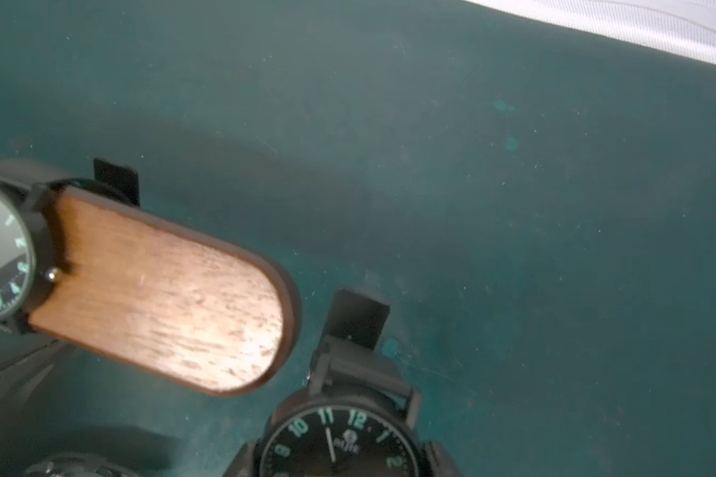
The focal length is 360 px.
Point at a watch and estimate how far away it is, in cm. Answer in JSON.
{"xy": [340, 448], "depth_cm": 8.8}
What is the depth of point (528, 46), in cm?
39.9
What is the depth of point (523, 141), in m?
0.35
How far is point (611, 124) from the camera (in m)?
0.37
